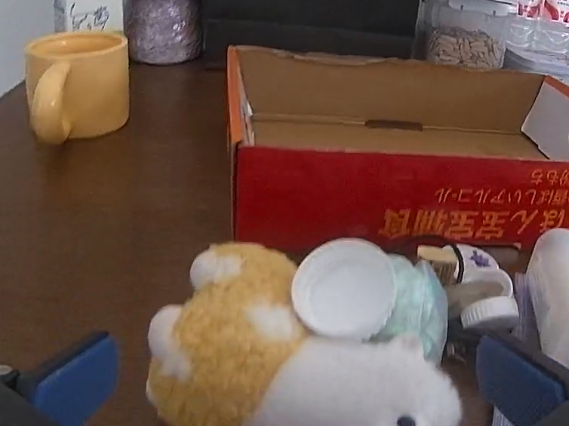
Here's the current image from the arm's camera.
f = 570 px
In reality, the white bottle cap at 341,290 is 0.040 m wide.
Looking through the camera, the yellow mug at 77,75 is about 0.431 m away.
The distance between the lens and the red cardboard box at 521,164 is 0.321 m.
